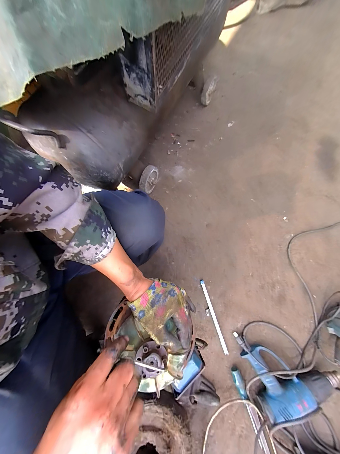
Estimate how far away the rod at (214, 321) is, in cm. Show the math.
Edges: (201, 280), (226, 355)
Physical size ≈ 29.5 cm
Size in pixels = √((226 − 201)² + (355 − 280)²) = 79 px
Focal length ≈ 150 px
Distance from the camera = focal length × physical size ÷ size in pixels = 150 × 29.5 ÷ 79 = 56.0 cm
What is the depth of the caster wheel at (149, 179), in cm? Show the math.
Edges: (155, 166), (143, 191)
Physical size ≈ 12.0 cm
Size in pixels = √((155 − 143)² + (191 − 166)²) = 28 px
Distance from the camera = focal length × physical size ÷ size in pixels = 150 × 12.0 ÷ 28 = 64.3 cm
